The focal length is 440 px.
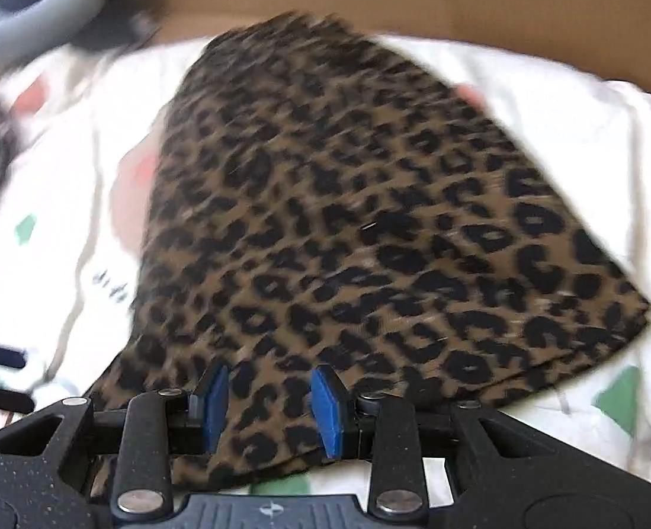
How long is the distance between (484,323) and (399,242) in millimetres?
70

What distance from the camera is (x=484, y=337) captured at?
22.0cm

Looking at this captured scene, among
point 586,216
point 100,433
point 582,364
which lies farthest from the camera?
point 586,216

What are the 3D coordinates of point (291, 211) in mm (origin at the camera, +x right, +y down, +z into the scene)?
(-22, -34, 286)

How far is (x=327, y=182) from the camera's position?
0.905 feet

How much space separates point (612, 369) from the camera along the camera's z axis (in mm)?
195

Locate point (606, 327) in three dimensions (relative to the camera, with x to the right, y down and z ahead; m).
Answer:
(0.155, 0.033, 0.204)

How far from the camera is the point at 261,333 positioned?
253 mm

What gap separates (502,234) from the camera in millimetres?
239

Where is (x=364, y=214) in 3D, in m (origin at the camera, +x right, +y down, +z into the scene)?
(0.024, -0.031, 0.266)

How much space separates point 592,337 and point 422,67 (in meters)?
0.26

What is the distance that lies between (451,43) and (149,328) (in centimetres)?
35.9

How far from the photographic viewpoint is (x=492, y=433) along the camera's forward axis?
7.9 cm

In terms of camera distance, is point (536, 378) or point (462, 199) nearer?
point (536, 378)

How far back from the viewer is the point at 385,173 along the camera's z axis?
0.890 ft

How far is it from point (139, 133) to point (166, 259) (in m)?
0.21

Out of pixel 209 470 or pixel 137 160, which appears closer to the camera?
pixel 209 470

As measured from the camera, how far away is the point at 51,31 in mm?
505

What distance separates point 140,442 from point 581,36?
420 millimetres

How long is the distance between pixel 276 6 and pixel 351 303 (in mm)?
450

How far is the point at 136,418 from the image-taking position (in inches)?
2.99

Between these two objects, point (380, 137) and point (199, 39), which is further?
point (199, 39)

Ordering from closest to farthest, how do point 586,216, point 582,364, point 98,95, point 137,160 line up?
point 582,364 → point 586,216 → point 137,160 → point 98,95
